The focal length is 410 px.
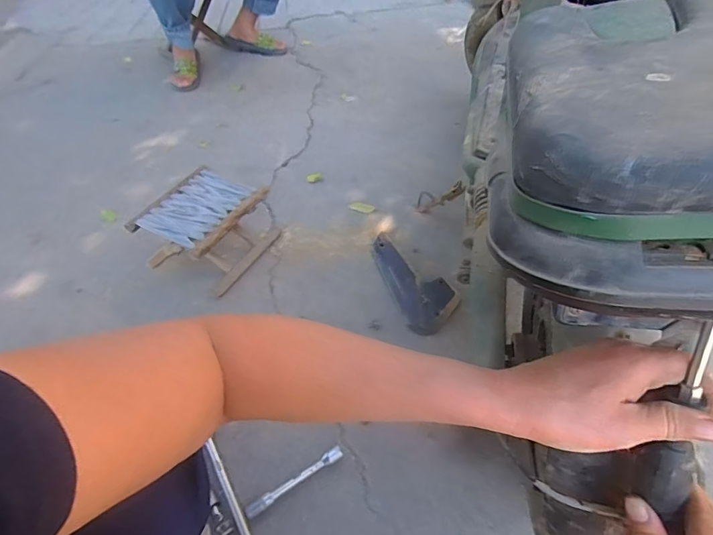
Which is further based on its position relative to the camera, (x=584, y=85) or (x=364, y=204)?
(x=364, y=204)

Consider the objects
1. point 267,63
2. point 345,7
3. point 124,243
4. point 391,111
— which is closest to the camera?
point 124,243

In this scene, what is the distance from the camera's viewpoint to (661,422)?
24.1cm

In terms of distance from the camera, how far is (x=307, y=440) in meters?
0.674

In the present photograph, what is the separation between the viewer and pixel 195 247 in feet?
2.640

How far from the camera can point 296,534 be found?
0.596 m

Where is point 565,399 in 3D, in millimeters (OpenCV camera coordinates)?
(126, 80, 247)

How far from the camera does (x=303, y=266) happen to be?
3.113ft

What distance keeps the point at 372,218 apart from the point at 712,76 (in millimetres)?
859

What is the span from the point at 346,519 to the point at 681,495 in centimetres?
46.7

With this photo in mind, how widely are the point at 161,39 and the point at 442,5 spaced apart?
1343mm

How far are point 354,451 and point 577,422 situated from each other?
0.495 metres

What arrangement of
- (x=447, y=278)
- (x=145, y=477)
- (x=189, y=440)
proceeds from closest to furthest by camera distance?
1. (x=145, y=477)
2. (x=189, y=440)
3. (x=447, y=278)

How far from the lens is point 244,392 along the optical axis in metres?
0.282

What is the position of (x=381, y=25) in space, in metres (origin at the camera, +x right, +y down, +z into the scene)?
(0.116, -1.115, 1.884)

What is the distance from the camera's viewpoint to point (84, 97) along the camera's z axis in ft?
5.047

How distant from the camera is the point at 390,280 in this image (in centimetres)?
89.6

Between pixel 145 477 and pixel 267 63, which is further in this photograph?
pixel 267 63

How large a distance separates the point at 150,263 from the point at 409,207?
2.104 ft

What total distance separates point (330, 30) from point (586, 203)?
2.035 meters

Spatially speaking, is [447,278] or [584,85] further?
[447,278]

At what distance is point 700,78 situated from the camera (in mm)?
201

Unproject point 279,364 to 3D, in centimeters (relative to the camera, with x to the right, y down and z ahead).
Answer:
(-5.4, 6.7, 28.3)
